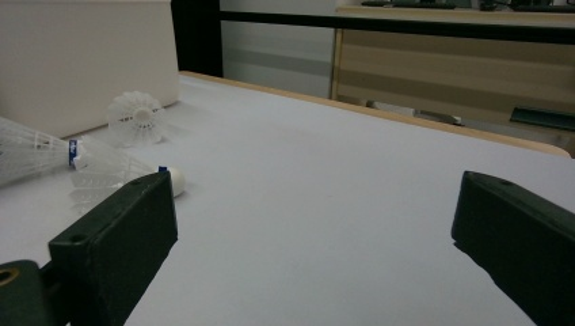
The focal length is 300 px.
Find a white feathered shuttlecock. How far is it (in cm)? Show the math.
Pixel: (136, 112)
Edge pixels: (134, 91), (138, 144)
Apparent size = √((138 - 134)² + (144 - 91)²) = 53 px
Actual size ≈ 6.1 cm
Depth = focal length × actual size / apparent size = 300 × 6.1 / 53 = 34.5 cm
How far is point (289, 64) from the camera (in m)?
1.596
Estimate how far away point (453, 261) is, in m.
0.195
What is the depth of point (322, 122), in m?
0.413
